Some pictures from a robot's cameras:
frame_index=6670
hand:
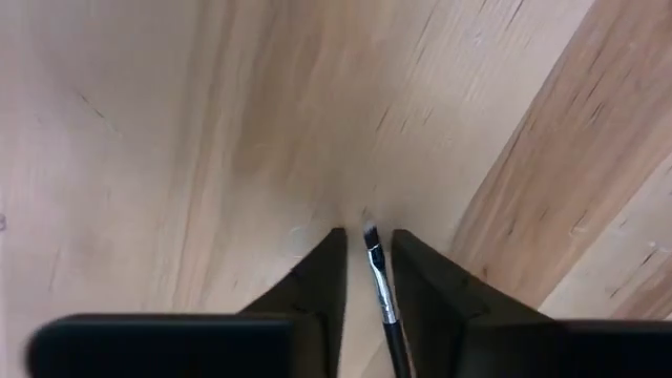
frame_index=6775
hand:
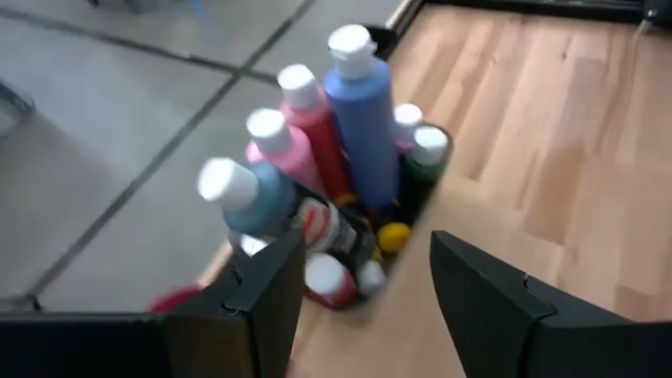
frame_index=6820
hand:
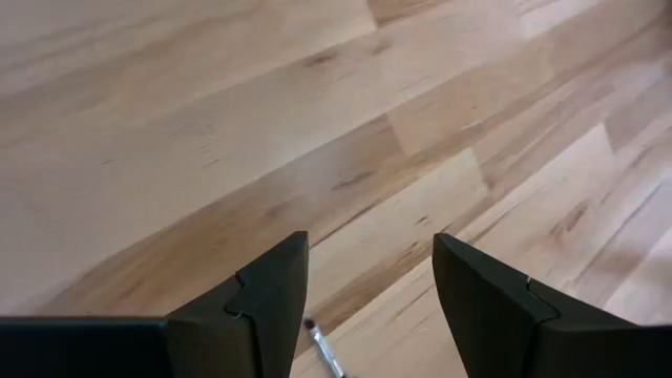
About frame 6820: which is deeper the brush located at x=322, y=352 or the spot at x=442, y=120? spot at x=442, y=120
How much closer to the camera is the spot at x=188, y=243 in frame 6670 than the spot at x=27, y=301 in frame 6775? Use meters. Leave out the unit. 1.256
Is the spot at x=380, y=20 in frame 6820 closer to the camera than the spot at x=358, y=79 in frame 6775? Yes.
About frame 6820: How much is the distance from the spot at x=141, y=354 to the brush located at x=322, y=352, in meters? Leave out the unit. 0.158
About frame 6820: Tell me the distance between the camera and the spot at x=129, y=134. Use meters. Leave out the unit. 0.142
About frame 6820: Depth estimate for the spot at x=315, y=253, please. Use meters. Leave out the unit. 0.177
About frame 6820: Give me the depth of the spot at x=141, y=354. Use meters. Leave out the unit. 0.035
